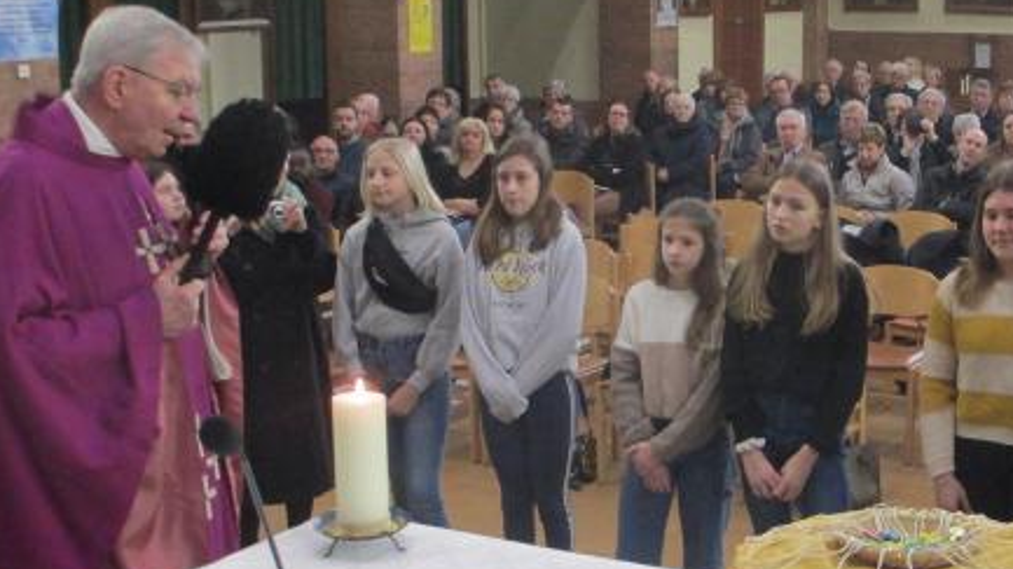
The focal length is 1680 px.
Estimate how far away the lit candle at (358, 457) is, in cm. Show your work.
Edge pixels: (358, 380), (364, 535)
Real size ≈ 22.9 cm
Size in the image = √((364 − 358)² + (535 − 380)²) = 155 px
Depth = focal length × real size ÷ size in the image = 1680 × 22.9 ÷ 155 = 248.2 cm
